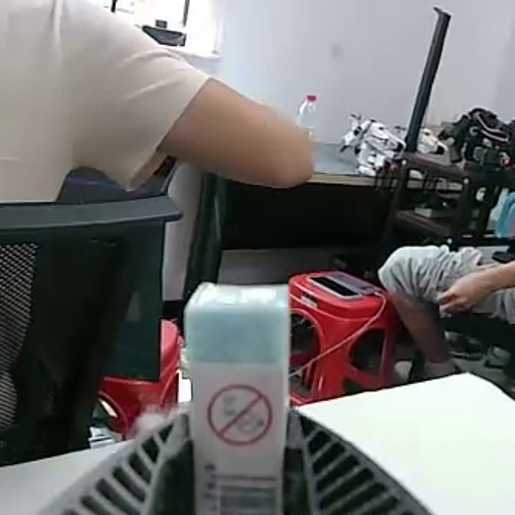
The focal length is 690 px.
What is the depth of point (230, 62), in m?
2.724
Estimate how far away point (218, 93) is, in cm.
62.5
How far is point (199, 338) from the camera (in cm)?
11.5
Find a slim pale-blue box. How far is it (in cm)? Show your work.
Position in the image: (238, 370)
Endpoints: (195, 464), (282, 464)
Span in the image = 282 - 195 = 87 px
Actual span ~ 1.5 cm
Distance from the camera = focal length * actual span / span in the image = 690 * 1.5 / 87 = 11.9 cm
